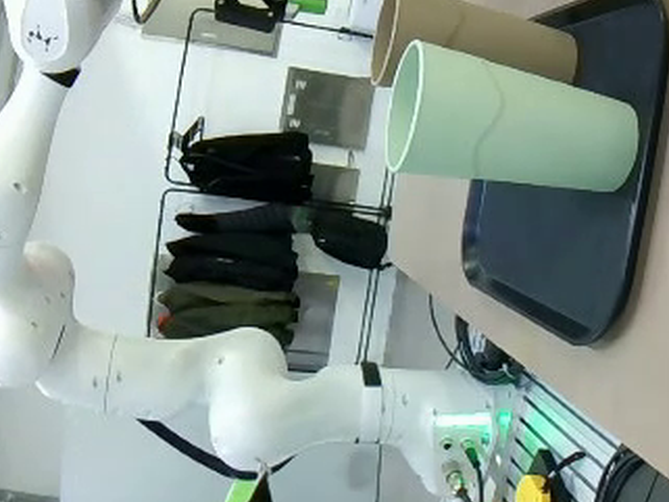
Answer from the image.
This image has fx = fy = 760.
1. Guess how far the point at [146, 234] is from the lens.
approximately 443.4 centimetres
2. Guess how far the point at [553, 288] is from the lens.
approximately 58.4 centimetres
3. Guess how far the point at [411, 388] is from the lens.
approximately 101.7 centimetres
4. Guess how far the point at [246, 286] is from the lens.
approximately 434.8 centimetres
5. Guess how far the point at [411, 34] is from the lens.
approximately 55.3 centimetres
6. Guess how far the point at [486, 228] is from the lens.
approximately 75.1 centimetres
